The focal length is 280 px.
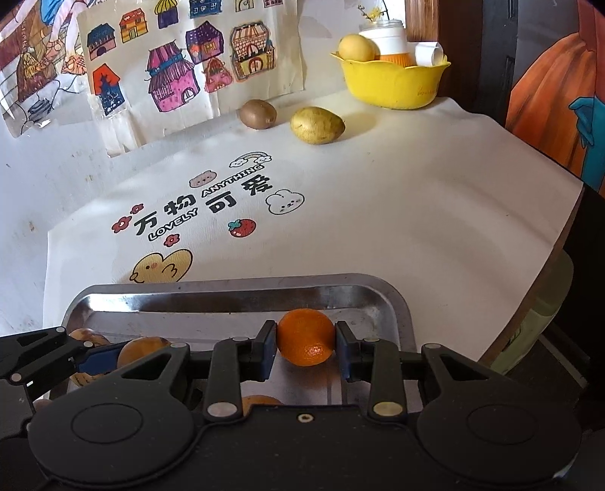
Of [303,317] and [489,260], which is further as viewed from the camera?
[489,260]

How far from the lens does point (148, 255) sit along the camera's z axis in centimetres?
27.0

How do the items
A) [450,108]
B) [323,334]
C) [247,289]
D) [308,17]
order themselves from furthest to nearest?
1. [450,108]
2. [308,17]
3. [247,289]
4. [323,334]

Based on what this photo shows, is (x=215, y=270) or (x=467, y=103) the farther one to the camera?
(x=467, y=103)

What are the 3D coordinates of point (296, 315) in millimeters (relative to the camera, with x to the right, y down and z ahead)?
(-5, 27, 139)

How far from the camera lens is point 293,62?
0.43m

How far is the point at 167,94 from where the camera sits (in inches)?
13.72

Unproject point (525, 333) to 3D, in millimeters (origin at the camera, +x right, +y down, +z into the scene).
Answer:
(519, 173, 505)

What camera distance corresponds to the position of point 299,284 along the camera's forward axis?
0.646 ft

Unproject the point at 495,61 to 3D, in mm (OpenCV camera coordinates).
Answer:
(470, -494, 447)

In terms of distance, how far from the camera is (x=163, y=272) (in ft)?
0.83

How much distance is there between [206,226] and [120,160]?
0.824ft

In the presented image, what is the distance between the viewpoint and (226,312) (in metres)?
0.21

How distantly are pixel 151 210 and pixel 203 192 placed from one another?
0.242ft

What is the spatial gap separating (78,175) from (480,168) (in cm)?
60.1

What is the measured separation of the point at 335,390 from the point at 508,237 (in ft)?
0.71

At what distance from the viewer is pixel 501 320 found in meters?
0.18

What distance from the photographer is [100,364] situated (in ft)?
0.46

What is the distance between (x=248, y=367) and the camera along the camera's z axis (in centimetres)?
9.6

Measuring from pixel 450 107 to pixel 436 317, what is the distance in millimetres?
452

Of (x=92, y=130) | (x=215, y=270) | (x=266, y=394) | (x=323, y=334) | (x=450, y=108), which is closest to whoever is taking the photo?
(x=323, y=334)

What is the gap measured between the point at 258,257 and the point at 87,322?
18.7 cm

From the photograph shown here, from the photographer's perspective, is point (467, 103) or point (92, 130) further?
point (467, 103)
